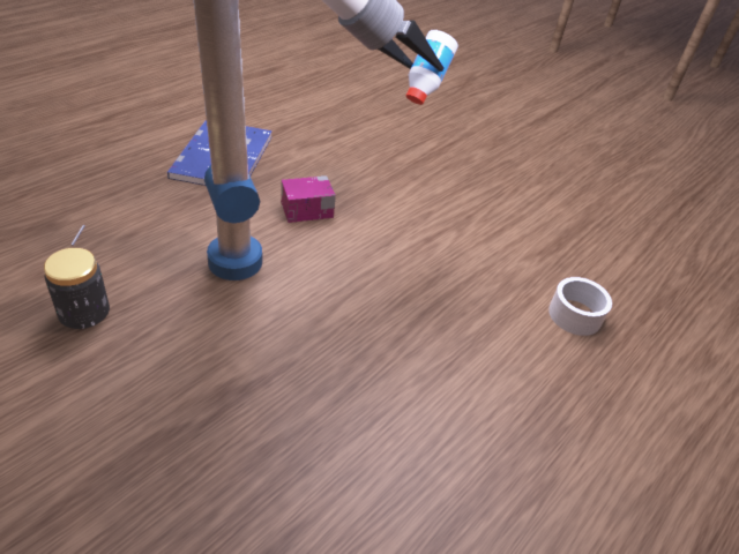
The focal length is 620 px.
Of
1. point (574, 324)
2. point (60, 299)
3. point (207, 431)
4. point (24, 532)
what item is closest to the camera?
point (24, 532)

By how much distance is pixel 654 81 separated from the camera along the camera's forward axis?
1.845 m

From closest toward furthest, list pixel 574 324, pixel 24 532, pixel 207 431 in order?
pixel 24 532 < pixel 207 431 < pixel 574 324

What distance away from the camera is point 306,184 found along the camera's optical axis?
1.172 meters

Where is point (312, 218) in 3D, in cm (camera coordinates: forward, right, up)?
(117.8, -10.9, 11.1)

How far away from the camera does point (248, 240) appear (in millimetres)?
1024

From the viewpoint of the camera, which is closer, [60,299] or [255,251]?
[60,299]

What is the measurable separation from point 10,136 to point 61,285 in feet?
1.942

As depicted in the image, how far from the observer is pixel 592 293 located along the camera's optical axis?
106.8 centimetres

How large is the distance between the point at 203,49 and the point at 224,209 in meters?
0.241

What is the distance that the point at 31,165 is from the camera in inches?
47.64

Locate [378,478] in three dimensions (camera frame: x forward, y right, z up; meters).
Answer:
(0.804, 0.011, -0.262)

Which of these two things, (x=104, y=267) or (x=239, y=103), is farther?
(x=104, y=267)

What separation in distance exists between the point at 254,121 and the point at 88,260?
64.6 centimetres

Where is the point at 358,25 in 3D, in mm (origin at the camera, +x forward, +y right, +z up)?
(838, -15, 341)

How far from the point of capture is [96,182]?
119.3 centimetres

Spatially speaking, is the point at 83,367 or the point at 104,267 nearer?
the point at 83,367

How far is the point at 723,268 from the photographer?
3.980ft

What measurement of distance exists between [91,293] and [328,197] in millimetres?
452

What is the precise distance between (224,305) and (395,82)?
91.6 centimetres

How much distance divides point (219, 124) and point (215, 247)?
254 mm

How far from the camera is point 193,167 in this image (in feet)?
4.054

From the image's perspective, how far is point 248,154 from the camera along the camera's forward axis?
50.93 inches
